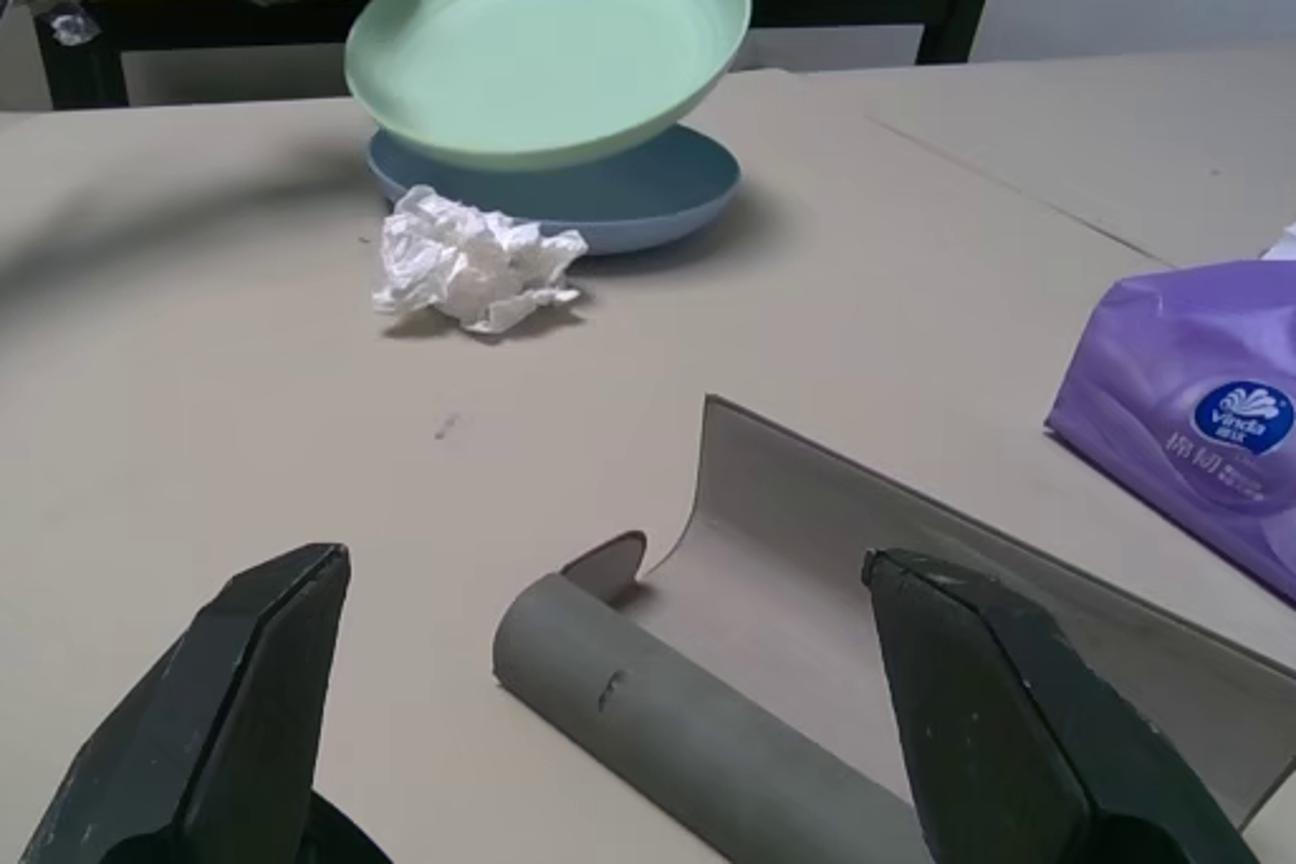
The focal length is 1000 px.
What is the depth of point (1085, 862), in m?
0.08
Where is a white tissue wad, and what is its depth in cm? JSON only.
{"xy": [468, 261], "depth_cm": 39.5}
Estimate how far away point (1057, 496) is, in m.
0.34
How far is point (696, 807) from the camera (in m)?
0.22
